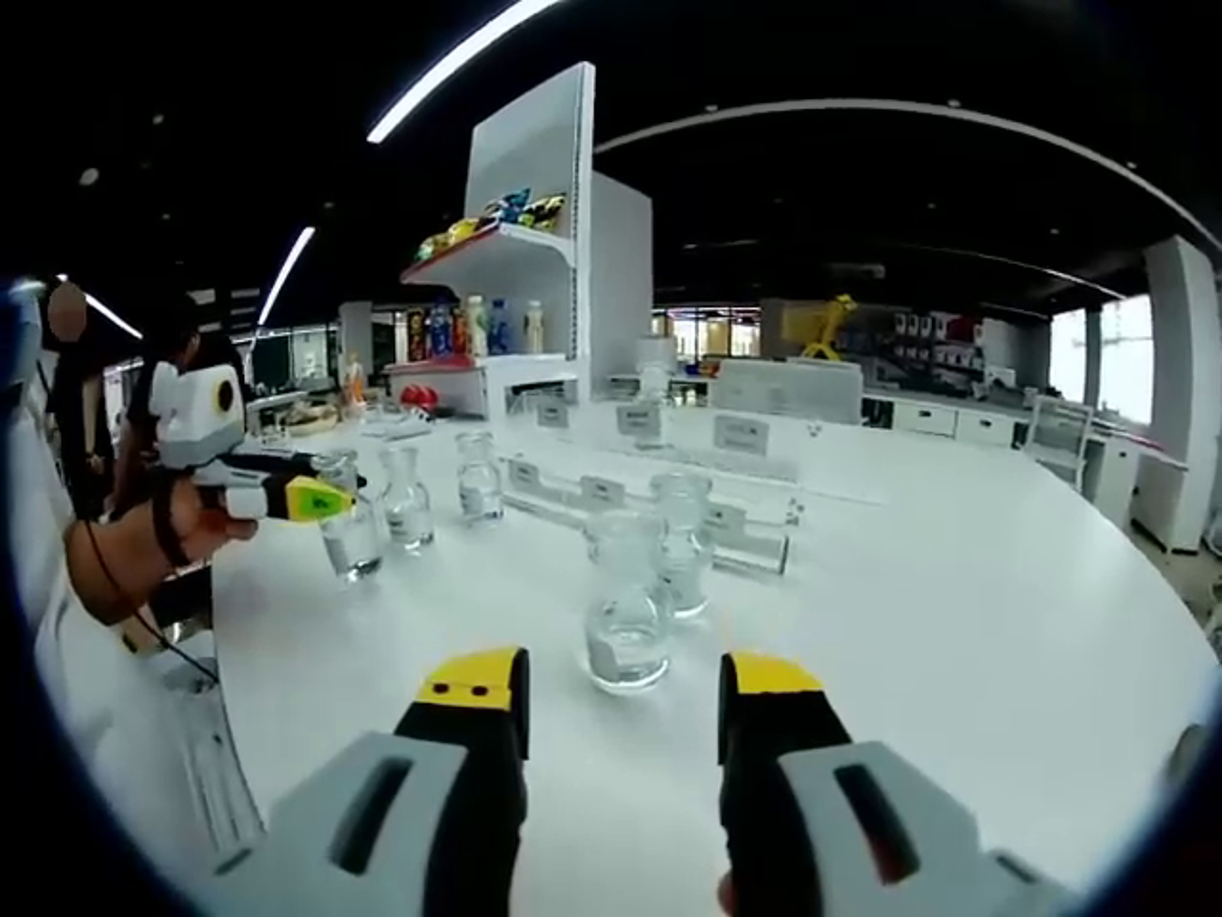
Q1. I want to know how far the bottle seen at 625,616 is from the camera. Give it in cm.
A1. Approx. 17.4 cm.

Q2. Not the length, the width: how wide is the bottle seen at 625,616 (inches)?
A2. Approx. 1.3 in.

